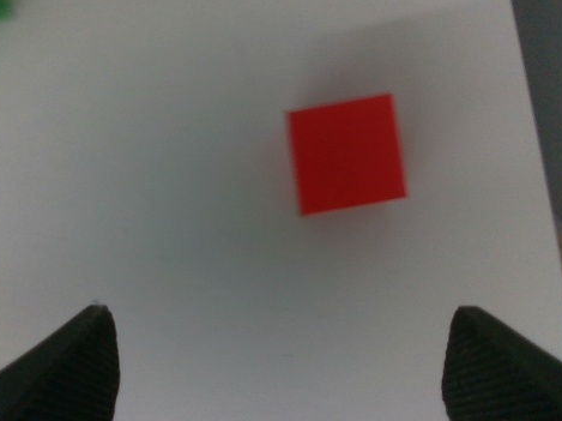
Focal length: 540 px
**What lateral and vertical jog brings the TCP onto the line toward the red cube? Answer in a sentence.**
I'd say 1.5 inches right and 0.4 inches up.

